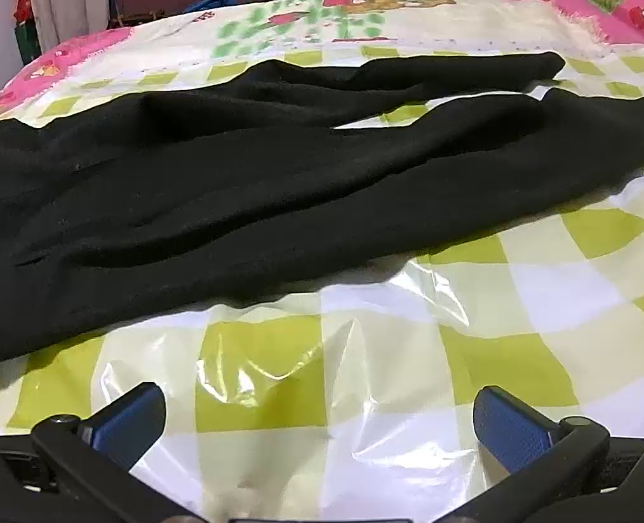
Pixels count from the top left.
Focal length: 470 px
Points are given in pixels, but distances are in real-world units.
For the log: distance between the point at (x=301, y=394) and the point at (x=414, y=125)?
Just about 11.0 inches.

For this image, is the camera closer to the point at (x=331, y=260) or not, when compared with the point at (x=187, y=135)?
yes

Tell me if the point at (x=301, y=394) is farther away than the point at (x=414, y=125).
no

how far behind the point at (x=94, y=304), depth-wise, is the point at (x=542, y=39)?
My estimate is 18.2 inches.

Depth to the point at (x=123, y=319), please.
About 9.5 inches.

